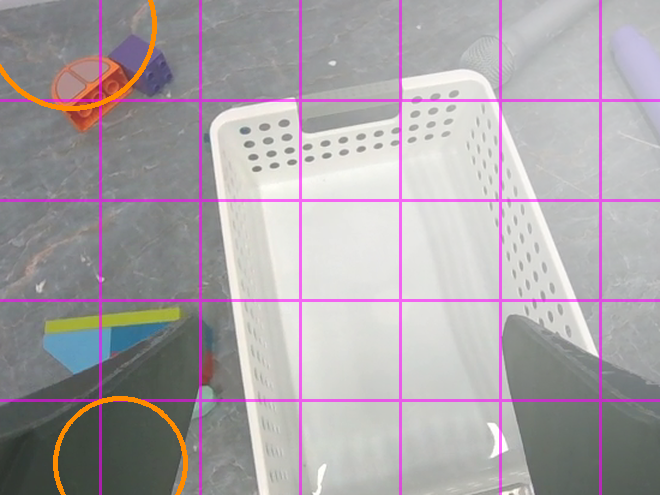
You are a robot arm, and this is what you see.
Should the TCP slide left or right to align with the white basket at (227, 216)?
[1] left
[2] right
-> 1
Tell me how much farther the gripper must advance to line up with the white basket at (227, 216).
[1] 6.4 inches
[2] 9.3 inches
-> 1
